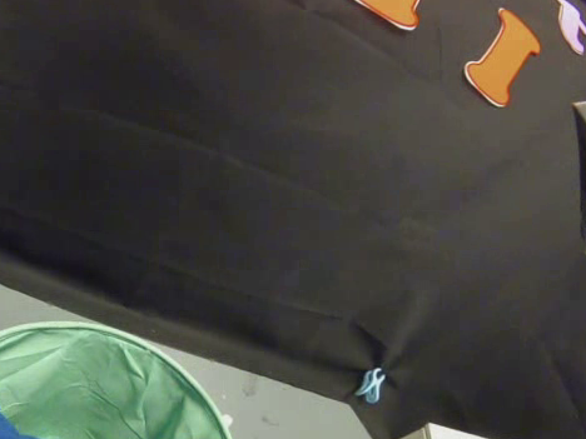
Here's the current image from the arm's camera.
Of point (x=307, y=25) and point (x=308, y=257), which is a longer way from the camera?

point (x=308, y=257)

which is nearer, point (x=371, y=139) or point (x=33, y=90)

point (x=33, y=90)

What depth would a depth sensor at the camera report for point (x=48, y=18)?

463mm

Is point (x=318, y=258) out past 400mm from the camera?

yep

